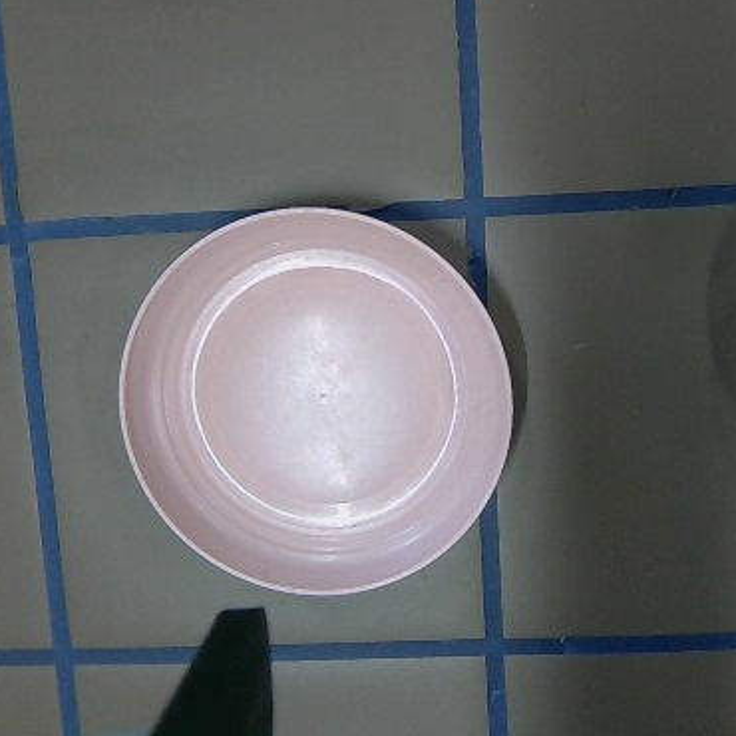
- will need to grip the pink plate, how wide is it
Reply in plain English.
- Probably around 20.3 centimetres.
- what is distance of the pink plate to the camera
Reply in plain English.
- Maybe 49.3 centimetres.
